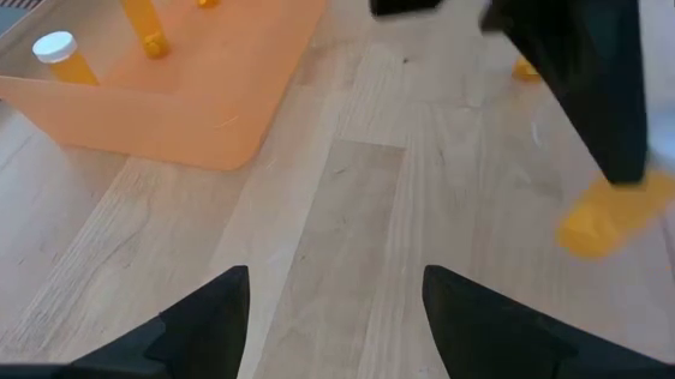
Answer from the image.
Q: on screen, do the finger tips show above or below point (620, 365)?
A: above
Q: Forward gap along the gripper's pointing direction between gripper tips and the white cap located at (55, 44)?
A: 17.9 centimeters
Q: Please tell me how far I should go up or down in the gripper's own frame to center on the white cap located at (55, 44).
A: up by 7.6 centimeters
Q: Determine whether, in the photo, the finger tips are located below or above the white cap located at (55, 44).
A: below
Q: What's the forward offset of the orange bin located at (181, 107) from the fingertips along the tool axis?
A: 11.9 centimeters
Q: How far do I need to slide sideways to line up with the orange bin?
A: left by 7.6 centimeters
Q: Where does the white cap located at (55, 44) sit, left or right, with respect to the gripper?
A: left
